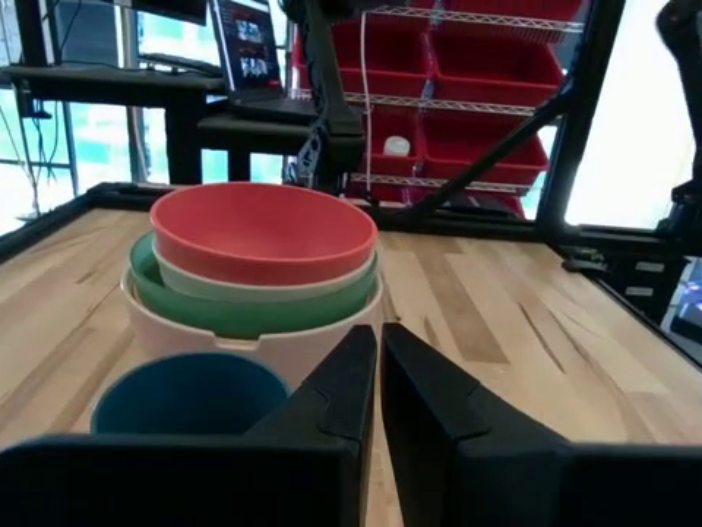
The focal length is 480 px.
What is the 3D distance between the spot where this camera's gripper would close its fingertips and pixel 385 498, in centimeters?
20.9

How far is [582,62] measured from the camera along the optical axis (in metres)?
0.635

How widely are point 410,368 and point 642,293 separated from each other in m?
0.675

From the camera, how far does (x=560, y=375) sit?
423mm

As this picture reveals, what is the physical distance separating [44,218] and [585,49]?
2.456 feet

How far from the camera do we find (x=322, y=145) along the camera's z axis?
0.684 meters

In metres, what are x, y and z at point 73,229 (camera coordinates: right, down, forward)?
(-0.381, -0.047, 0.630)

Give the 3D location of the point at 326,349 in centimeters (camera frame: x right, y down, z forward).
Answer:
(-1.5, 5.2, 28.7)

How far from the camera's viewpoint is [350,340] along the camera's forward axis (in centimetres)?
9.5

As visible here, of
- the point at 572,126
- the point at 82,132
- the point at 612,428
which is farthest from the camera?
the point at 82,132

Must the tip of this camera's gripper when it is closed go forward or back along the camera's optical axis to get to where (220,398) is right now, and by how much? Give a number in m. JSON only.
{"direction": "forward", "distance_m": 0.122}

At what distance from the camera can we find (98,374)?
356 millimetres

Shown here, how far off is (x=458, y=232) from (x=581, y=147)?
0.206 metres

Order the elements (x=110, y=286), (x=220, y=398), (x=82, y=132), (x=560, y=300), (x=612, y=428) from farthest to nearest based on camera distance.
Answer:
(x=82, y=132), (x=560, y=300), (x=110, y=286), (x=612, y=428), (x=220, y=398)

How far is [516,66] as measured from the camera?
1270 millimetres

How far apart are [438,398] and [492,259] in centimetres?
63.4

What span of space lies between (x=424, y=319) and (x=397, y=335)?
403 millimetres

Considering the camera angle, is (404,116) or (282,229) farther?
(404,116)

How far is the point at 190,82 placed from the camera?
0.859m

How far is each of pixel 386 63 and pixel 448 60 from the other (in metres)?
0.164

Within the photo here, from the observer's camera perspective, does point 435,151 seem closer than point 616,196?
No

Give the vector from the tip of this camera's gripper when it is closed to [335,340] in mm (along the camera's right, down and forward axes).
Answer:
(-14, 27, 179)

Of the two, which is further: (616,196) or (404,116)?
(404,116)

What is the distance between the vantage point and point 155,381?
217mm

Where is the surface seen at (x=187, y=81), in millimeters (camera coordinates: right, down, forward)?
(-300, -335, 857)

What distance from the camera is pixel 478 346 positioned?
454mm

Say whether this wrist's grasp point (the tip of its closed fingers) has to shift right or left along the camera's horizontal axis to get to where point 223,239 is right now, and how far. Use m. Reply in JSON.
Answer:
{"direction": "left", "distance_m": 0.105}
